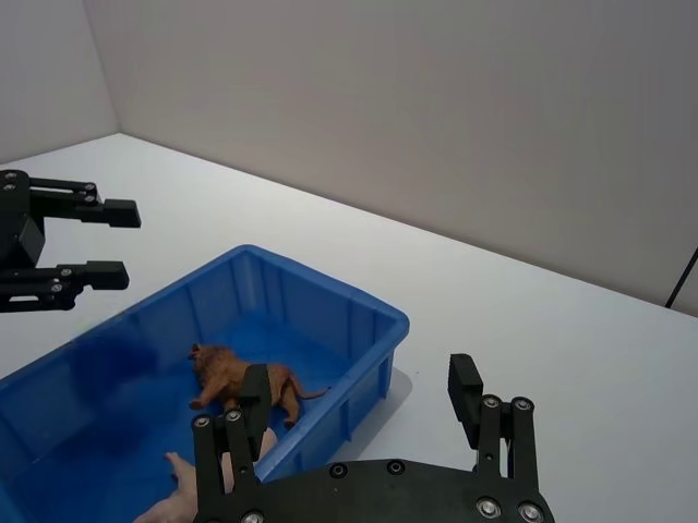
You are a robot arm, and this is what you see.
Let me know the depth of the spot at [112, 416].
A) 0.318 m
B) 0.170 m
A
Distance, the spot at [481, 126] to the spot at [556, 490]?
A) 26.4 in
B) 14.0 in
B
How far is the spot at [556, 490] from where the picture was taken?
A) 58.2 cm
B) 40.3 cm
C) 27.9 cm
C
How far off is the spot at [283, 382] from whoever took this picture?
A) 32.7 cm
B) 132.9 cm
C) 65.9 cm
A
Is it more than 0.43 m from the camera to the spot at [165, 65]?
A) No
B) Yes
B
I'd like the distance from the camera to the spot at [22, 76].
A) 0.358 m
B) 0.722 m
B
